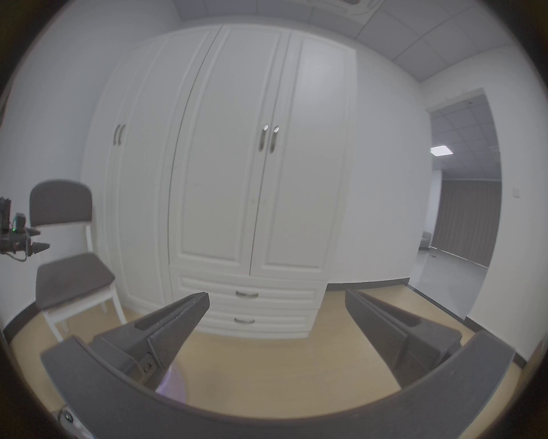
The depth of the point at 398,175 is 1205 millimeters.
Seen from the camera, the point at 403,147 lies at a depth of 1157 millimeters.
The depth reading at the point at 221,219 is 601 millimeters.
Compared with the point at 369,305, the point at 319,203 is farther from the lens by 562 millimeters.
